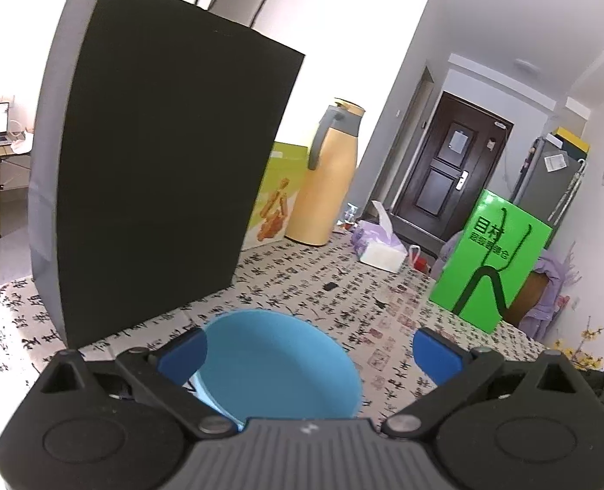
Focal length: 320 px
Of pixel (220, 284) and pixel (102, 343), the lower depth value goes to pixel (102, 343).
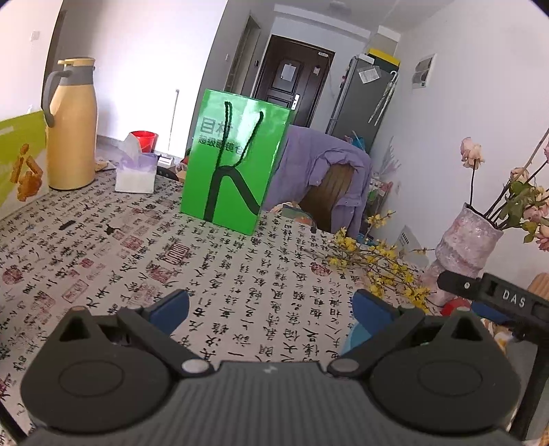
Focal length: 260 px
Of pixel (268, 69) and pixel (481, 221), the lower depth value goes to pixel (481, 221).
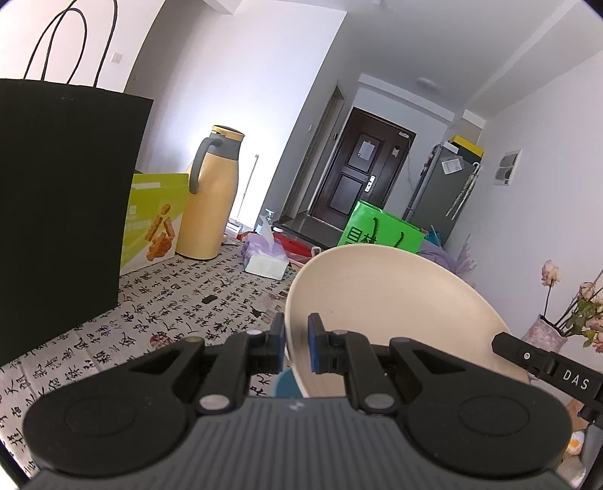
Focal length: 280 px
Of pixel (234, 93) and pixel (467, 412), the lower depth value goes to pixel (467, 412).
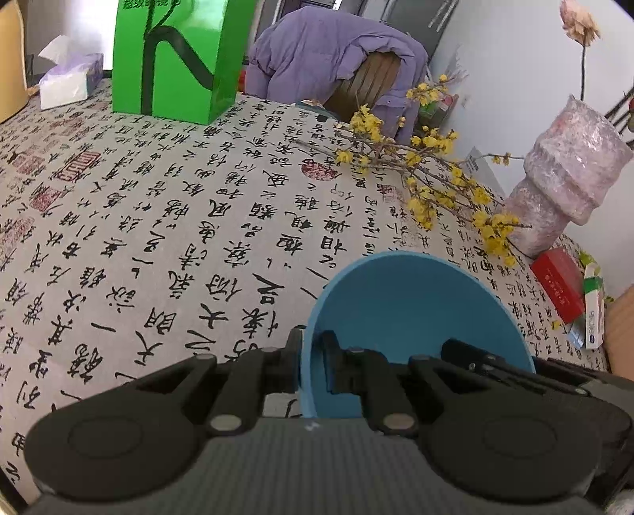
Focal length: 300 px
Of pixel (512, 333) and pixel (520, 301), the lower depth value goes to pixel (512, 333).
